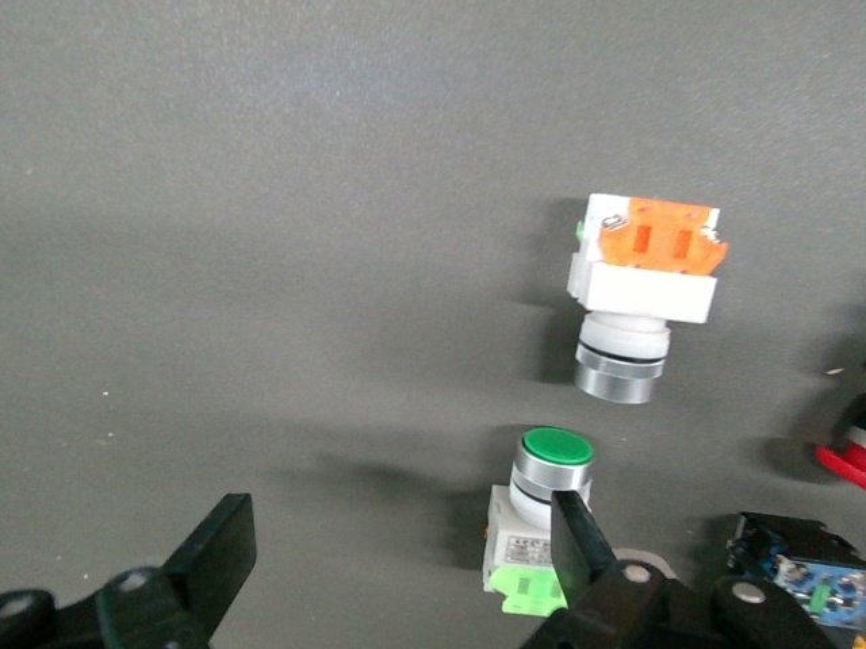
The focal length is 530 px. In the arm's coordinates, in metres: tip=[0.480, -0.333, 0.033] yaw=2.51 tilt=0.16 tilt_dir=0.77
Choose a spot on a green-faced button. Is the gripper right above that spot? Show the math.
Green-faced button: at (551, 445)
Where the gripper would land: (413, 464)
Offset right in the image: about 0.050 m
Offset up in the image: about 0.017 m
Image right, in the arm's axes = (cos(yaw), sin(yaw)) = (cos(2.51), sin(2.51)) = (-0.807, 0.590)
Image up, in the arm's axes = (-sin(yaw), cos(yaw)) = (-0.590, -0.807)
Move = offset right * image right + offset up * image up = 0.050 * (-0.807, 0.590) + 0.017 * (-0.590, -0.807) = (-0.050, 0.016) m
Target = tip + move = (0.480, -0.333) + (-0.050, 0.016) = (0.430, -0.317) m
Distance to move = sqrt((-0.050)^2 + 0.016^2) = 0.052 m
Lined up (within 0.02 m)? 0.052 >= 0.02, so no
